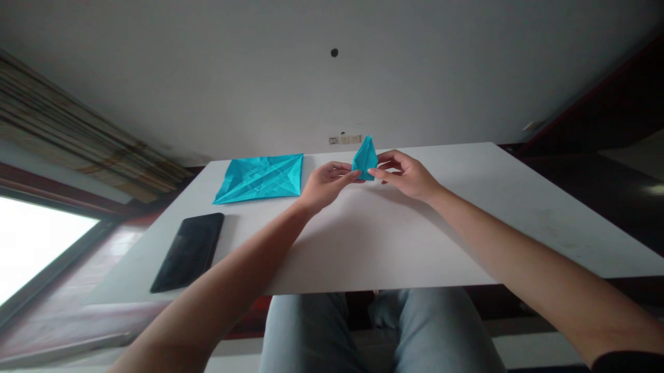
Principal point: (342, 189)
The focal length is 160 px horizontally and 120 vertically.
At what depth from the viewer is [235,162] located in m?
0.47

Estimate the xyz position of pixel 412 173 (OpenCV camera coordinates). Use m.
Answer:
(0.116, -0.035, 0.268)

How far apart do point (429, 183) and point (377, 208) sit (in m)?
0.12

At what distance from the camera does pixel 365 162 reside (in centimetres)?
28.6

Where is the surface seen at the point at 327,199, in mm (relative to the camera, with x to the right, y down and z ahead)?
(-25, 23, 274)

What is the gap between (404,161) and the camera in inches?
10.79

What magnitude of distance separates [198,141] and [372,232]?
1.66 m

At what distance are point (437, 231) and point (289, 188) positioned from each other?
1.100ft

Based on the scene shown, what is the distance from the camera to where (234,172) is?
1.474 feet

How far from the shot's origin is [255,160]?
47.7 centimetres

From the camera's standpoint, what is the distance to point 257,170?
0.46m

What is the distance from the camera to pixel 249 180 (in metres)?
0.43

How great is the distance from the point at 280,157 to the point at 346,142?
88.2cm

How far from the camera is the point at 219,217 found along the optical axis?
1.119 feet

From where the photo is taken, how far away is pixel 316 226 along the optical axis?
0.31m

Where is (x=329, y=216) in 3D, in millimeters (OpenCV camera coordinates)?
(-26, 74, 325)

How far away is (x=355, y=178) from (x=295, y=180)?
0.19m
